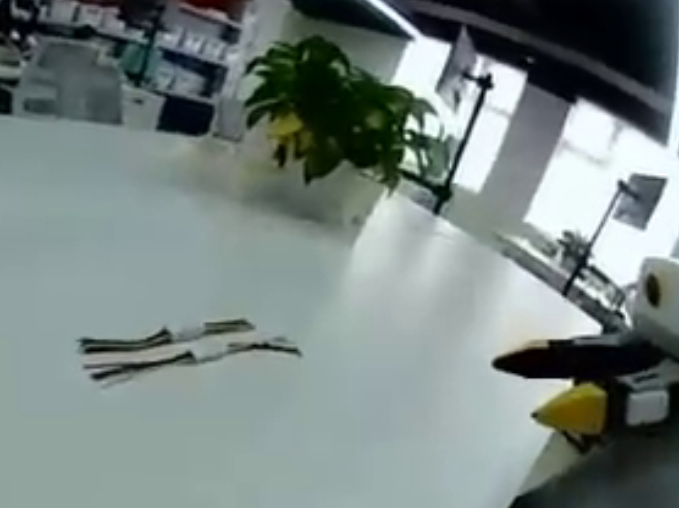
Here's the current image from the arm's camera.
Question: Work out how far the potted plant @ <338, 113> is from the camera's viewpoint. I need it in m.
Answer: Maybe 0.869 m.

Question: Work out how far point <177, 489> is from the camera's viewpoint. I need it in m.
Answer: Maybe 0.222 m.

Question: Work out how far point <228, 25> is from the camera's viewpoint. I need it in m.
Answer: Maybe 5.628 m.

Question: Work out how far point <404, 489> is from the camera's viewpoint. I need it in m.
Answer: Maybe 0.304 m.

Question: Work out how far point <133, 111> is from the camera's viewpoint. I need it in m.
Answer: Maybe 3.032 m.

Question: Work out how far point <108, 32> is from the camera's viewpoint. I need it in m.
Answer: Maybe 4.458 m.

